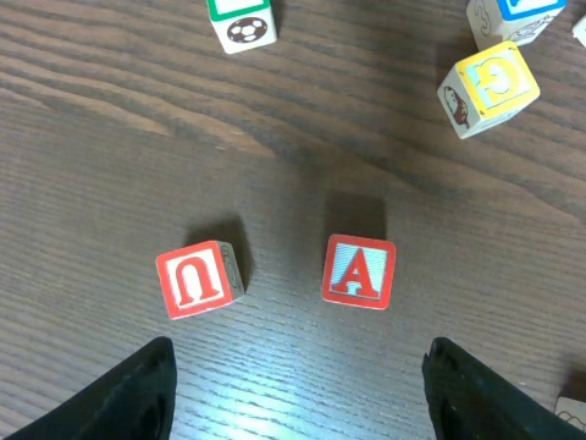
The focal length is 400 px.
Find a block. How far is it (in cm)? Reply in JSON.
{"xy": [360, 257], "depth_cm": 17.6}
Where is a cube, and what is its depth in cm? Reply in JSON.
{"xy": [487, 89], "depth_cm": 18.0}
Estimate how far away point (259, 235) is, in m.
0.211
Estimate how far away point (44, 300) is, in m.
0.215
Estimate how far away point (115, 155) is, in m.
0.221
